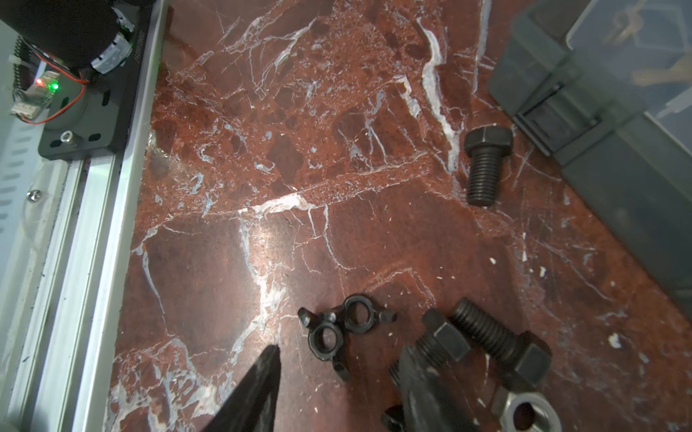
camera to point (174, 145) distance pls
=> 19.5 centimetres.
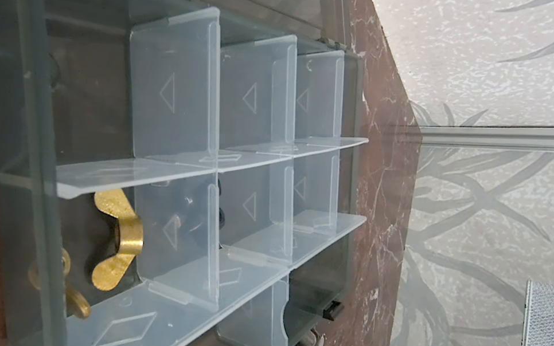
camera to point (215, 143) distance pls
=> 16.5 centimetres.
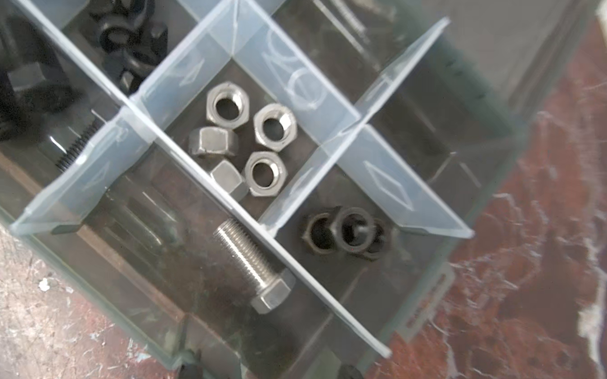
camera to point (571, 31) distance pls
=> 25.6 centimetres.
